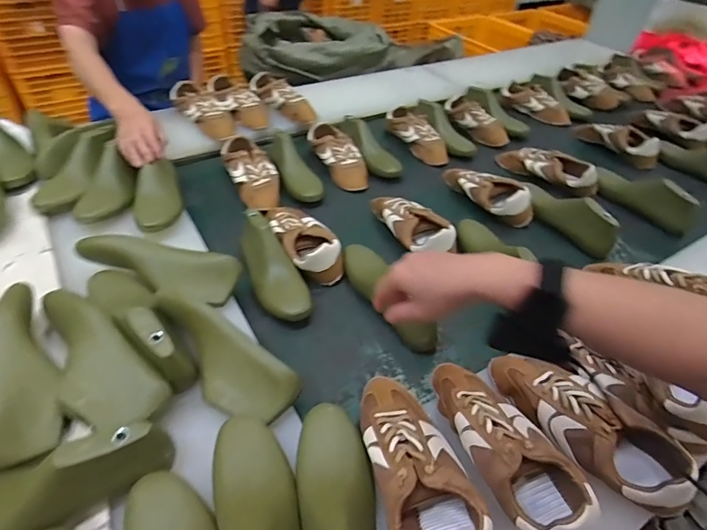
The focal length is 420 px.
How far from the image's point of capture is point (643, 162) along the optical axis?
3.988 ft

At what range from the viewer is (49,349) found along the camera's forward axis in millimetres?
614

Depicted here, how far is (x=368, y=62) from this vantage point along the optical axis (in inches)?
60.40

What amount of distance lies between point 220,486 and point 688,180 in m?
1.476

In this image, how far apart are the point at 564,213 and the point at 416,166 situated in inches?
15.46

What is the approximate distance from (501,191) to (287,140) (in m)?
0.510

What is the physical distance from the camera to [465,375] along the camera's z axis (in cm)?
56.0

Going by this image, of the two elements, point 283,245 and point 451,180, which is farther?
point 451,180

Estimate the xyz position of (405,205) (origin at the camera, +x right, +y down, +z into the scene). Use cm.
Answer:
(11.1, -12.8, 89.0)

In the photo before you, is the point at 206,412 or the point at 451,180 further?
the point at 451,180

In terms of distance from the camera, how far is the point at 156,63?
1.253m

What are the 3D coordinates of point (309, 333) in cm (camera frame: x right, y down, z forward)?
(-7.3, 11.4, 69.6)

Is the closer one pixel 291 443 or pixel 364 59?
pixel 291 443

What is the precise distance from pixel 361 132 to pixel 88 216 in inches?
26.07

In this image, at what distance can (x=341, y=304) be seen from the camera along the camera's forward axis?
2.443ft

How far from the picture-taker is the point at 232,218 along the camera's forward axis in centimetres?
93.0

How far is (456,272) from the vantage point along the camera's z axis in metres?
0.364

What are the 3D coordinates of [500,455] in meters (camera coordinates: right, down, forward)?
(0.160, 0.208, 0.454)

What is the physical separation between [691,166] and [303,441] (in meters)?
1.392

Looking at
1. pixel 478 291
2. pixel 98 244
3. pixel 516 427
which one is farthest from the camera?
pixel 98 244

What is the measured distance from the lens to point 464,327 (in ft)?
2.310

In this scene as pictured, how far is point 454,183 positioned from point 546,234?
0.242m

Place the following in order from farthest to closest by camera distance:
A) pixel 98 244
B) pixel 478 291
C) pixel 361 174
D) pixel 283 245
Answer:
1. pixel 361 174
2. pixel 283 245
3. pixel 98 244
4. pixel 478 291
